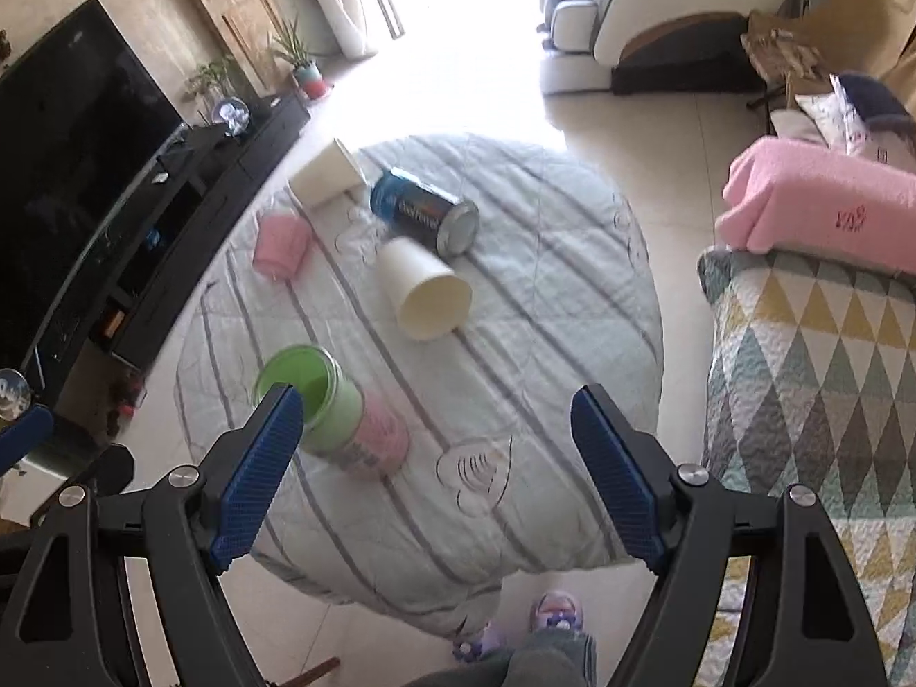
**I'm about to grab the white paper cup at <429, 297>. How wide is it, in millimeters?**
It measures about 61 mm.

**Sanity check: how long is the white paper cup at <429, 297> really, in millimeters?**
Best guess, 102 mm.

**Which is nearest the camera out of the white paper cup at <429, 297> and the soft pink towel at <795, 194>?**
Closer: the white paper cup

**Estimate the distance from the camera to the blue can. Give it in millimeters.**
The camera is 415 mm from the blue can.

